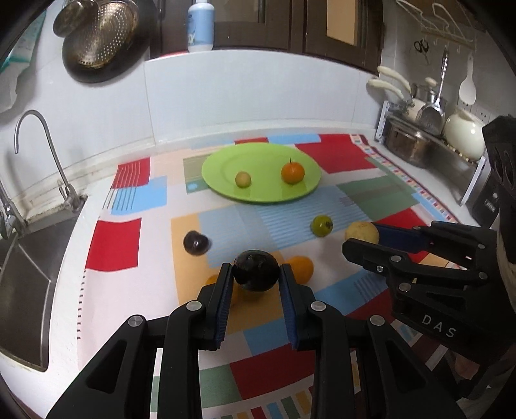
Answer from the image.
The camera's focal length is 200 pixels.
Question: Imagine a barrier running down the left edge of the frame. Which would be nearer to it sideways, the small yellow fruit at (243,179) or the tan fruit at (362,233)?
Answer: the small yellow fruit

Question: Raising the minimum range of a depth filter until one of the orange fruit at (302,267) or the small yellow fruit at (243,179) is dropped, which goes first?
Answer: the orange fruit

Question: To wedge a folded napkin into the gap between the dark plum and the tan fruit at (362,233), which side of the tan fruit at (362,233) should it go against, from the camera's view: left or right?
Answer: left

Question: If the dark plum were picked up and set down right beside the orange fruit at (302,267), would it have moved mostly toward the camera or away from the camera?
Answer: away from the camera

